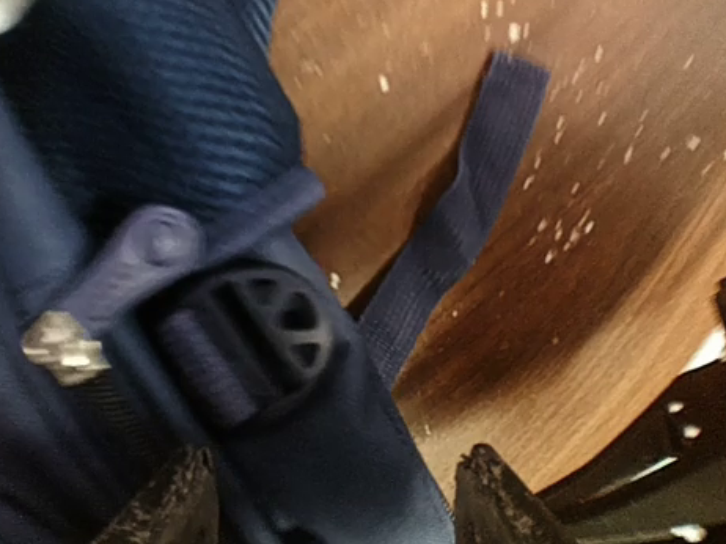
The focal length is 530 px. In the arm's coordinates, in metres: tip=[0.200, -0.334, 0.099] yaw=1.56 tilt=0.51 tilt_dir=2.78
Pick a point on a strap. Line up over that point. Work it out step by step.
Strap: at (443, 249)
Spot straight below the gripper: (326, 454)
Offset right in the image ≈ 0.058 m
Offset up in the image ≈ 0.040 m
Image right, in the arm's axes = (cos(yaw), sin(yaw)) = (cos(1.56), sin(1.56)) = (0.011, 1.000)
Image up, in the arm's axes = (-sin(yaw), cos(yaw)) = (-1.000, 0.011)
Move = offset right × image right + offset up × image up = 0.058 × (0.011, 1.000) + 0.040 × (-1.000, 0.011) = (-0.039, 0.058) m
New position = tip + move = (0.200, -0.334) + (-0.039, 0.058) = (0.161, -0.276) m
Distance to move = √((-0.039)² + 0.058²) = 0.070 m
Lined up already (within 0.02 m)? 0.070 ≥ 0.02, so no
